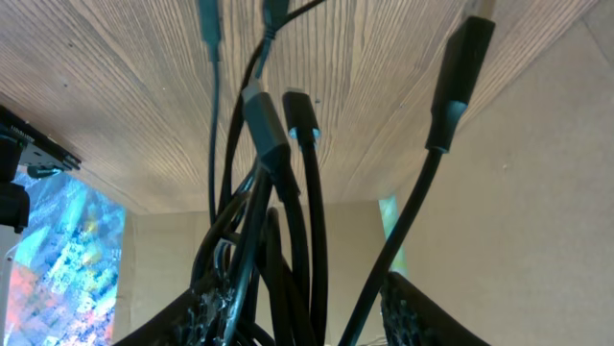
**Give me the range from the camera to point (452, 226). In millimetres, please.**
680

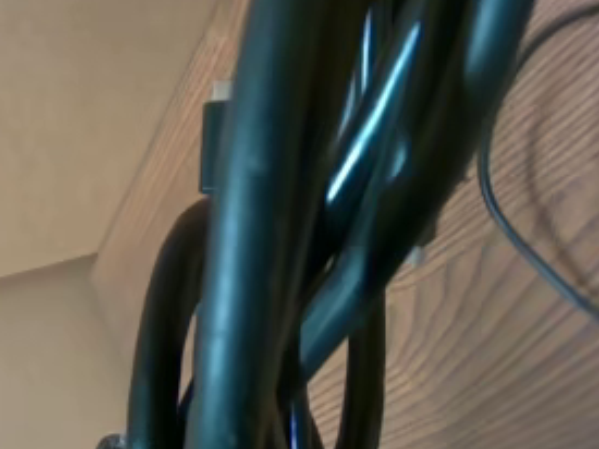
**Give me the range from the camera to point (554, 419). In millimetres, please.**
390

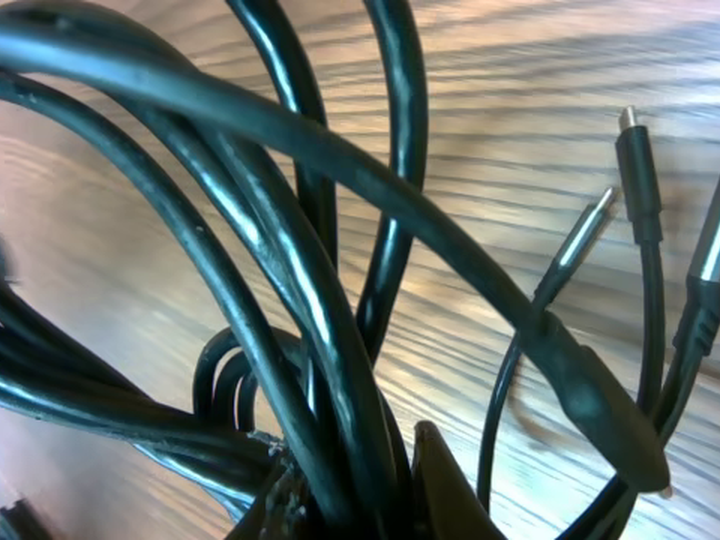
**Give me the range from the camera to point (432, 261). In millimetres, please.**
198

